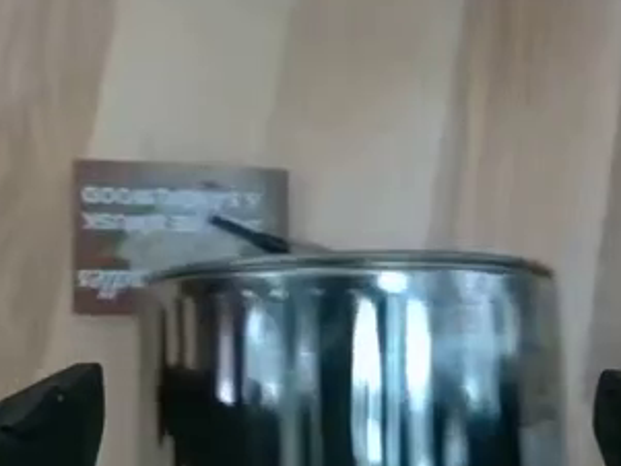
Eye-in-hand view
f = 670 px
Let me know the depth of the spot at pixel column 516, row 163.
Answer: Approximately 17 cm.
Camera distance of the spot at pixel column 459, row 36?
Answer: Approximately 18 cm.
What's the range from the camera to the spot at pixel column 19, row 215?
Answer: Approximately 17 cm.
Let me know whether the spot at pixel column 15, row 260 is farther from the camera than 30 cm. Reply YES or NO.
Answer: NO.
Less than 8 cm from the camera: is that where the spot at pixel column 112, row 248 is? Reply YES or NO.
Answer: NO.
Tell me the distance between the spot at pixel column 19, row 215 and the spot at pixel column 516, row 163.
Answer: Approximately 13 cm.
